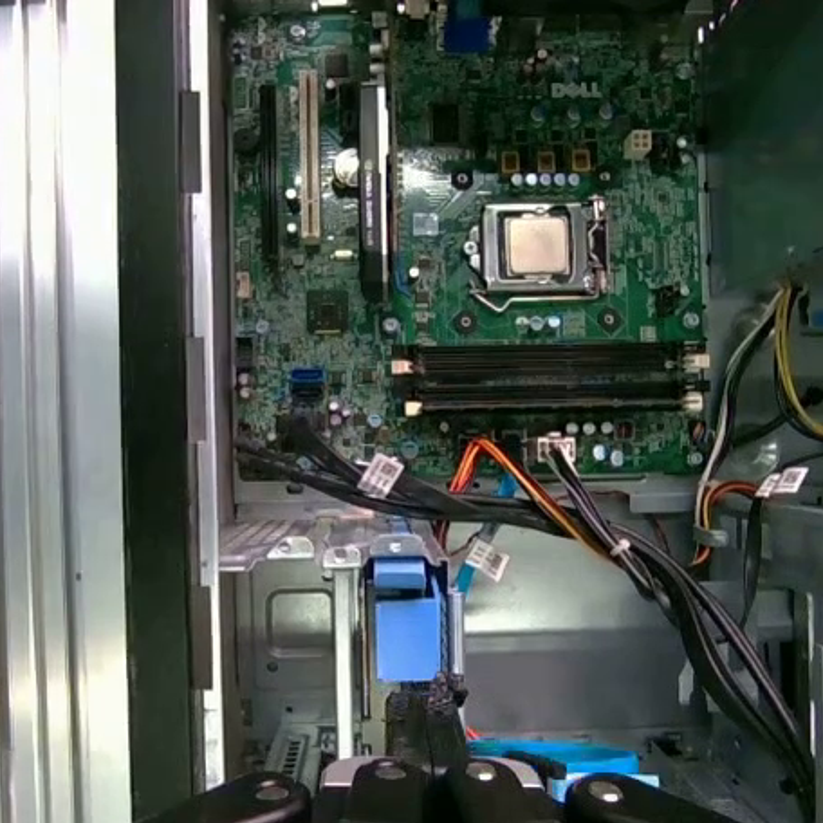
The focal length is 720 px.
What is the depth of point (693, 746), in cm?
37.9
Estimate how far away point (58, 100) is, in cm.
38.3
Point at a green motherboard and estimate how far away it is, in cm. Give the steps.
Location: (517, 302)
Opposite edges: (235, 245), (697, 241)
Size in the image = √((697 - 235)² + (245 - 241)²) = 462 px
Physical size ≈ 24.1 cm
Depth = focal length × physical size / size in the image = 720 × 24.1 / 462 = 37.6 cm
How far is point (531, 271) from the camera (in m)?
0.365
